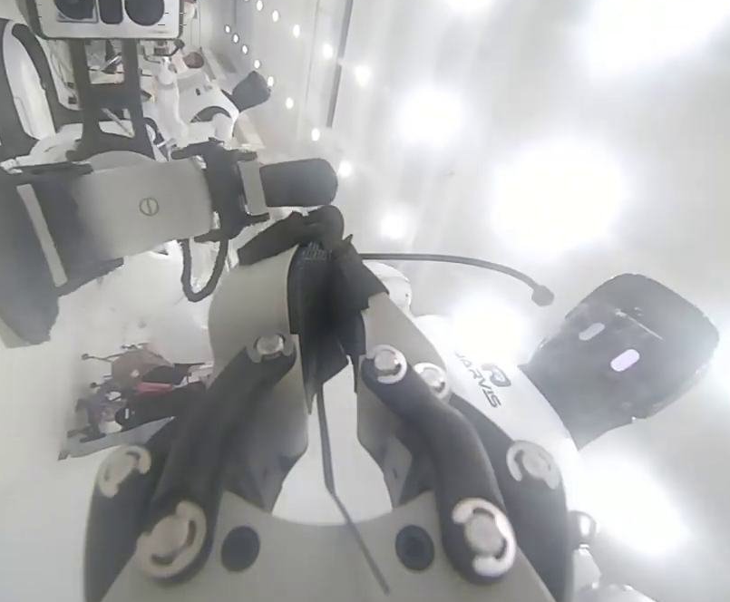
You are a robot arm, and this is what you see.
Q1. How far apart, point to point, are the surface at (578, 219) and the surface at (569, 458)?
(A) 5.60 m
(B) 2.06 m
(C) 1.25 m
(D) 3.40 m
A1. D

Q2. camera to the surface at (569, 458) distance pls
(A) 0.46 m
(B) 0.28 m
(C) 0.18 m
A2. A

Q3. Which one is deeper in the image, the surface at (450, 120) or the surface at (526, 57)?
(A) the surface at (450, 120)
(B) the surface at (526, 57)
A3. A

Q4. Which sits closer to the camera, the surface at (589, 7) or the surface at (508, 153), in this frame?
(A) the surface at (589, 7)
(B) the surface at (508, 153)
A4. A

Q5. the camera and the surface at (578, 219) less than 1.9 m apart?
(A) No
(B) Yes
A5. A

Q6. The surface at (659, 518) — depth?
(A) 0.75 m
(B) 1.22 m
(C) 3.21 m
(D) 1.98 m
A6. C

